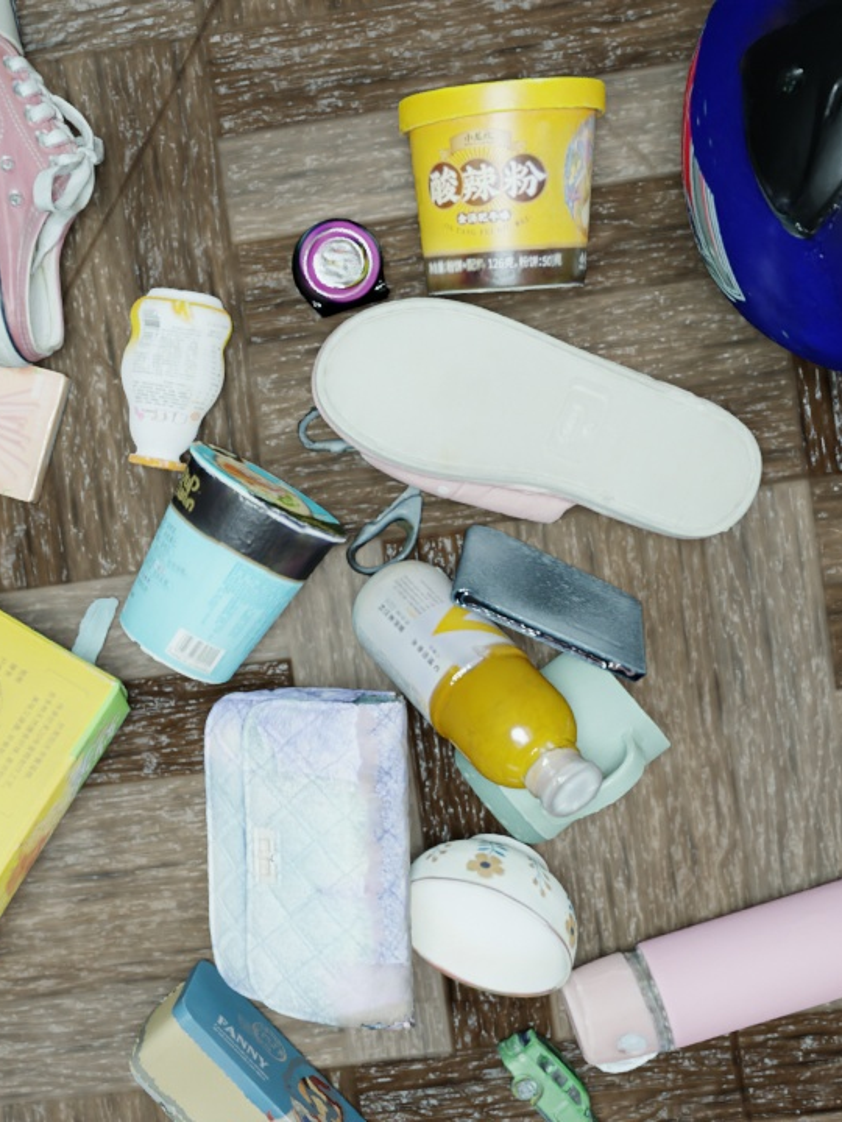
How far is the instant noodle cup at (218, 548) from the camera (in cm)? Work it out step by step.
Opposite edges: (276, 477), (163, 665)
Real size across the line of sight ≈ 13.4 cm
Size in pixels = √((276 − 163)² + (665 − 477)²) = 219 px
Focal length ≈ 1430 px
Distance = focal length × real size ÷ size in pixels = 1430 × 13.4 ÷ 219 = 87.5 cm
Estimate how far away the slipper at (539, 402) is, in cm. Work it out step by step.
Opposite edges: (321, 345), (743, 515)
Real size across the line of sight ≈ 27.6 cm
Size in pixels = √((743 − 321)² + (515 − 345)²) = 455 px
Distance = focal length × real size ÷ size in pixels = 1430 × 27.6 ÷ 455 = 86.7 cm
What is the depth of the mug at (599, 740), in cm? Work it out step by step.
Opposite edges: (492, 814), (624, 686)
Real size across the line of sight ≈ 10.9 cm
Size in pixels = √((624 − 492)² + (814 − 686)²) = 184 px
Distance = focal length × real size ÷ size in pixels = 1430 × 10.9 ÷ 184 = 84.7 cm
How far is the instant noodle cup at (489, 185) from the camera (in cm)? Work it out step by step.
Opposite edges: (503, 80), (501, 291)
Real size across the line of sight ≈ 12.5 cm
Size in pixels = √((503 − 501)² + (291 − 80)²) = 211 px
Distance = focal length × real size ÷ size in pixels = 1430 × 12.5 ÷ 211 = 84.7 cm
